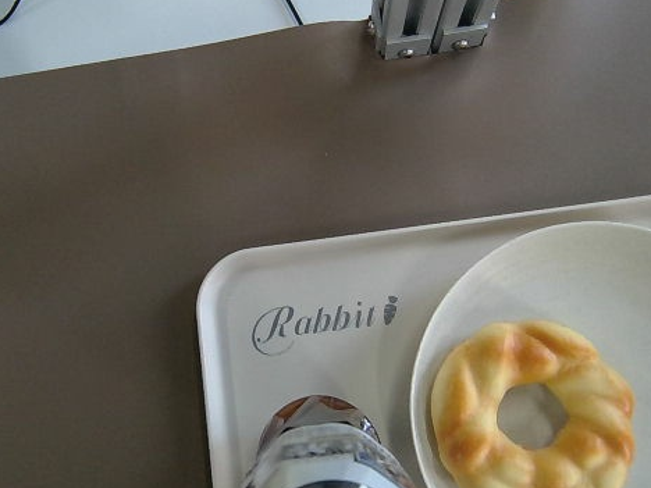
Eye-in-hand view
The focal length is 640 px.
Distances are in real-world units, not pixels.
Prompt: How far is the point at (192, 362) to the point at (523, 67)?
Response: 27.1 centimetres.

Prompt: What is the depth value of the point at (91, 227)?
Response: 39.5 centimetres.

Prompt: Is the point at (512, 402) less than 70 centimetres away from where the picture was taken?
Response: Yes.

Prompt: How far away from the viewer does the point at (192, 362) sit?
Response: 37.9 centimetres.

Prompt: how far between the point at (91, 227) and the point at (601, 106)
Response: 32.1 centimetres.

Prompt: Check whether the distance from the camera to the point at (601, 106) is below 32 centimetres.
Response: No.

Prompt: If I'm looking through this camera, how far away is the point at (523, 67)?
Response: 40.5 centimetres.

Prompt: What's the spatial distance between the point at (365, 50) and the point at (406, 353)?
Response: 19.0 centimetres.

